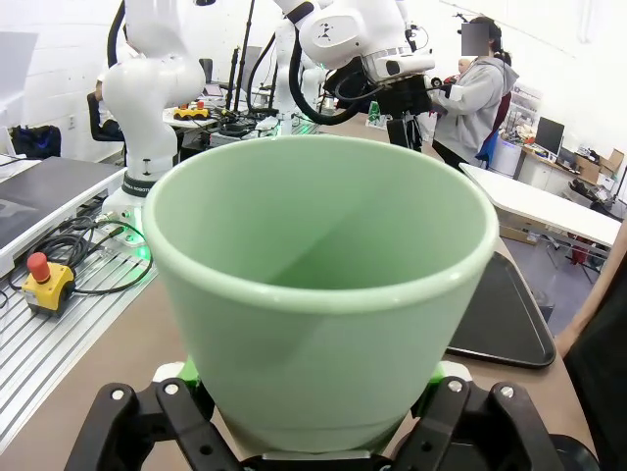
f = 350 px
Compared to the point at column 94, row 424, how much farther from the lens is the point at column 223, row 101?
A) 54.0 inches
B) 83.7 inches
B) 83.7 inches
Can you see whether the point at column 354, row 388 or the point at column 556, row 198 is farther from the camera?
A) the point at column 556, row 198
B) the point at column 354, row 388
A) the point at column 556, row 198
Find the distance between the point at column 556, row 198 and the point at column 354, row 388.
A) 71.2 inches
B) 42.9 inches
A) 71.2 inches
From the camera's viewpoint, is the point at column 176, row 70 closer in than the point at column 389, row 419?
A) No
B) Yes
A) No
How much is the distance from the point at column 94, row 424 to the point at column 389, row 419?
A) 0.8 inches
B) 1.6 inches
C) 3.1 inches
C) 3.1 inches
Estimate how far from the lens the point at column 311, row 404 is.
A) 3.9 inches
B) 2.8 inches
B) 2.8 inches
